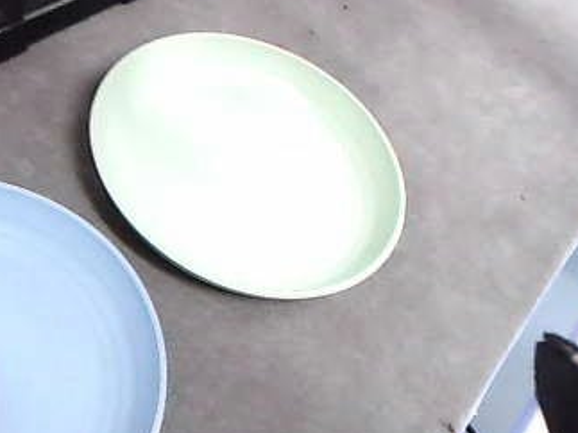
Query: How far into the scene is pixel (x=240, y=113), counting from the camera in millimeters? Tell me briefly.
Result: Roughly 531 mm from the viewpoint.
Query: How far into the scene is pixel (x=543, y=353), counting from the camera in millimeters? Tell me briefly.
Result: Roughly 133 mm from the viewpoint.
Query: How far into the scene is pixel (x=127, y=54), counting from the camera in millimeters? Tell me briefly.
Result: Roughly 495 mm from the viewpoint.
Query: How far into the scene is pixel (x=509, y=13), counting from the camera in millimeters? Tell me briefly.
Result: Roughly 732 mm from the viewpoint.
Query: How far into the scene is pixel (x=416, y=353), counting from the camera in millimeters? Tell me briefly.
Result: Roughly 477 mm from the viewpoint.
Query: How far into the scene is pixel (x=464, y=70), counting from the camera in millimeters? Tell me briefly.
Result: Roughly 656 mm from the viewpoint.
